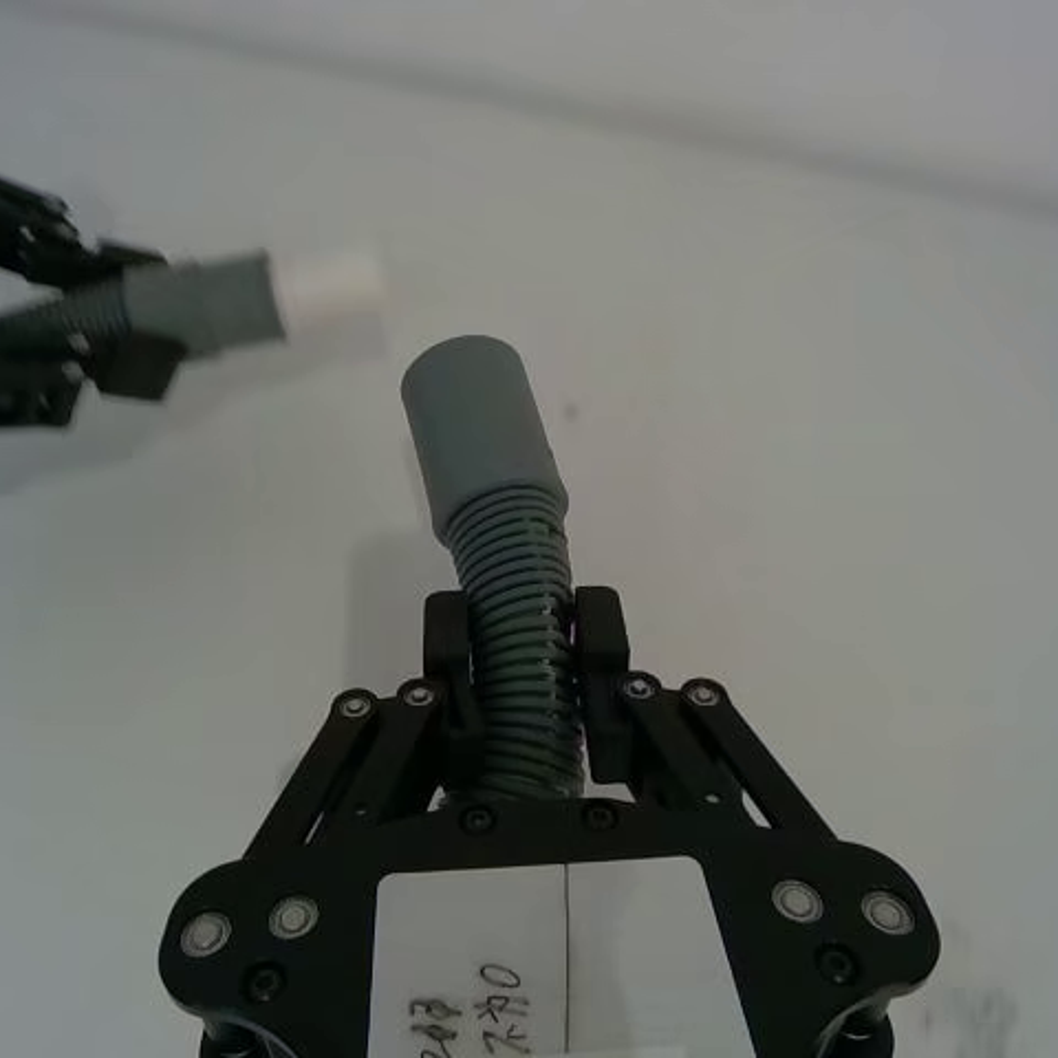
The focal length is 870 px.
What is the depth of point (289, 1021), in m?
0.10
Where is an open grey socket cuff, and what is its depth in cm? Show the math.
Position in the image: (479, 422)
Edges: (416, 452), (541, 416)
Apparent span = √((541 - 416)² + (452 - 416)²) = 130 px
Physical span ≈ 2.8 cm
Depth = focal length × physical span / apparent span = 870 × 2.8 / 130 = 18.7 cm
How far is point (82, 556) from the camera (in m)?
0.22
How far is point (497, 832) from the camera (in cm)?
11.8
